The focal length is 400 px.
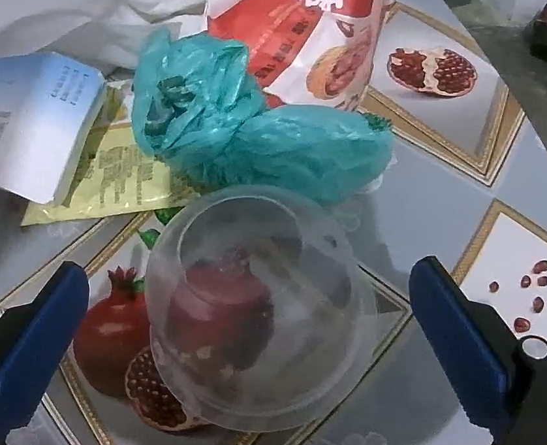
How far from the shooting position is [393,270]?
0.157m

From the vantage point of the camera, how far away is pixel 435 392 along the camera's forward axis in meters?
0.129

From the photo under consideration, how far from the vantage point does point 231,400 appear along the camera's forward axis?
0.133 metres

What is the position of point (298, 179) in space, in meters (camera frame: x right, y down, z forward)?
(0.009, -0.015, 0.145)

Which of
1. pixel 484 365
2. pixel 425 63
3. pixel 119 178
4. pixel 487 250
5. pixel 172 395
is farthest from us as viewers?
pixel 425 63

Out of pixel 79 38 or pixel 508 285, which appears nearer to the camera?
pixel 508 285

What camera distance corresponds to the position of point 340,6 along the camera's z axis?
0.836ft

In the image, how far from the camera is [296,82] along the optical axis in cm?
21.9

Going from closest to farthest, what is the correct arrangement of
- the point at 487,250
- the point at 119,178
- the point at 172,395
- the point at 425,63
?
1. the point at 172,395
2. the point at 487,250
3. the point at 119,178
4. the point at 425,63

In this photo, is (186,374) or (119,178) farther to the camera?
(119,178)

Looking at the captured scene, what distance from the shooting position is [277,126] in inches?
5.44

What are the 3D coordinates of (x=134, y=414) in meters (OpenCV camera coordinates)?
(-0.049, 0.073, 0.130)

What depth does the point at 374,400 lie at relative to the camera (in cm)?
13.0

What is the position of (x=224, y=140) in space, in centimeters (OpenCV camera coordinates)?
(-1.8, -2.9, 14.2)

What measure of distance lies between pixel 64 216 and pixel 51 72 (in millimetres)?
69

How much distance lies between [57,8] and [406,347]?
0.229m

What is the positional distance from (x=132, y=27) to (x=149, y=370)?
0.552 ft

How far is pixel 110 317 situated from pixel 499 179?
18.7cm

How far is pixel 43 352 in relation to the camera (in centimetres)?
7.8

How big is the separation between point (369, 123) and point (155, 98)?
83mm

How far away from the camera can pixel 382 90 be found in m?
0.214

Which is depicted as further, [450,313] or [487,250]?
[487,250]

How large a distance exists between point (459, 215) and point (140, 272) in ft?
0.462
